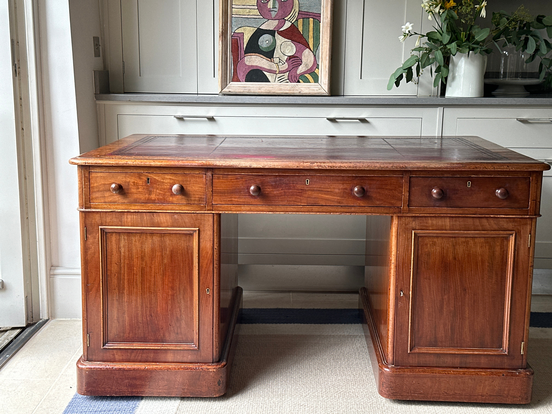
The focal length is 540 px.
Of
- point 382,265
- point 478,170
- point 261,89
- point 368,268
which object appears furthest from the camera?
point 261,89

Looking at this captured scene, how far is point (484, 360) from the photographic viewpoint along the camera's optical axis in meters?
1.80

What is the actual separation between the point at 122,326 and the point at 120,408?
0.27m

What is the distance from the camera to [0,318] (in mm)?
2430

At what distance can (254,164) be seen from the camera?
1.69 meters

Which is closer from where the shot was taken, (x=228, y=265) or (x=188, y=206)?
(x=188, y=206)

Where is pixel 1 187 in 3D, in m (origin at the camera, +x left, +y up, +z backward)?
(1.18, 0.08, -2.34)

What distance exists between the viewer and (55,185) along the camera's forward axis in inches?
97.7

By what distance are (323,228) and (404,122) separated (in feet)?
2.28

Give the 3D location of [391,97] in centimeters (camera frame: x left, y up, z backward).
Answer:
(-59, 57, -280)

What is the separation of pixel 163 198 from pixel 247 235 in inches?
48.0

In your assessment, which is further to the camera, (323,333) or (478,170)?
(323,333)

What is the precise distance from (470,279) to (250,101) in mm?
1459

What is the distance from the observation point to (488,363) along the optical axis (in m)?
1.80

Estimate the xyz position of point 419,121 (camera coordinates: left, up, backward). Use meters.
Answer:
(-0.73, 0.44, -2.78)

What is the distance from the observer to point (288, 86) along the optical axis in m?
2.90

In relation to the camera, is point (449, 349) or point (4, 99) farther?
point (4, 99)

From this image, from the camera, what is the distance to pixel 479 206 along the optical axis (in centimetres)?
171

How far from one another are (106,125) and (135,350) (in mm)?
1356

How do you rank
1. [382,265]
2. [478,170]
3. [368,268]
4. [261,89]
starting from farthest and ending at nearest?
[261,89] → [368,268] → [382,265] → [478,170]

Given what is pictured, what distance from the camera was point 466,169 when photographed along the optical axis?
66.0 inches

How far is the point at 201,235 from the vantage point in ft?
5.82

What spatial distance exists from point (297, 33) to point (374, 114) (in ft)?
2.00
